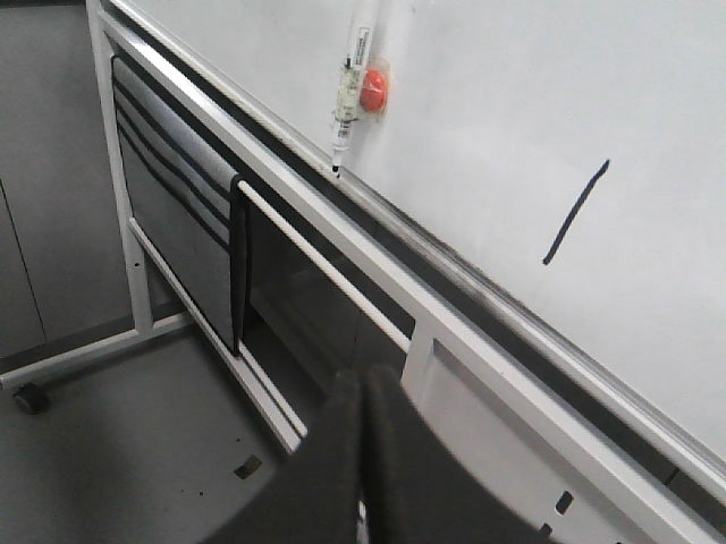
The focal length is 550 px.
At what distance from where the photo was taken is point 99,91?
937 mm

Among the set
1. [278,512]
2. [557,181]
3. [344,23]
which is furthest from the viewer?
[344,23]

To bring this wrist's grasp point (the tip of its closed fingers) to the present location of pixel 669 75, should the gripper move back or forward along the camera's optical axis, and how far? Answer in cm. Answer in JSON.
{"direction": "forward", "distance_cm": 11.5}

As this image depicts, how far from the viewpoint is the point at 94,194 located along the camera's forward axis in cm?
105.5

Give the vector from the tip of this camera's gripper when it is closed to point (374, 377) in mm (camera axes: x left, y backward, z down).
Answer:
(-1, 11, -9)

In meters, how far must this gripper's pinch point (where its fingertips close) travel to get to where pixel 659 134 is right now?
0.20

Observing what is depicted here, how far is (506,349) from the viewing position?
1.221 ft

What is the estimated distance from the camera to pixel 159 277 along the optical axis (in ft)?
4.19

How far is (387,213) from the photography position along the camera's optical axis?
0.41 metres

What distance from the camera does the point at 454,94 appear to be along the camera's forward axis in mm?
329

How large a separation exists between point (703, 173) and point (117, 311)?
4.159 ft

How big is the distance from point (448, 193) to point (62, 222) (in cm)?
93.8

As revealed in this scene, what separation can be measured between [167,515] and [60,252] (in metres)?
0.55

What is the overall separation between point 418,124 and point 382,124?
37 mm

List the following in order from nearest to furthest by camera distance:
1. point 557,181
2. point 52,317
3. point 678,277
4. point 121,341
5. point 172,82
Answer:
point 678,277
point 557,181
point 172,82
point 52,317
point 121,341

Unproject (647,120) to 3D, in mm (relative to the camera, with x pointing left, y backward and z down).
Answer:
(-122, -245, -61)

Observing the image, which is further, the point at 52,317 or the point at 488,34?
the point at 52,317

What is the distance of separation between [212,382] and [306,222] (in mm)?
944

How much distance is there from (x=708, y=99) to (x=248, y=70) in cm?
41.1

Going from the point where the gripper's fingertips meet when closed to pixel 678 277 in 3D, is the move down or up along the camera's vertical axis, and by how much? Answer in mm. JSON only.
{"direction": "up", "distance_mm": 24}

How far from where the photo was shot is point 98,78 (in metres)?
0.92

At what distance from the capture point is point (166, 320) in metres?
1.38

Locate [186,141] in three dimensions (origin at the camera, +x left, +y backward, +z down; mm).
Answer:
(230, -709, -152)

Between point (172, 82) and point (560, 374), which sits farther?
point (172, 82)

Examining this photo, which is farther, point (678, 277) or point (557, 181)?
point (557, 181)

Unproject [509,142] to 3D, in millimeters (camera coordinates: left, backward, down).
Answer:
(-78, -306, -65)

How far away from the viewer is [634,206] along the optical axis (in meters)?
0.26
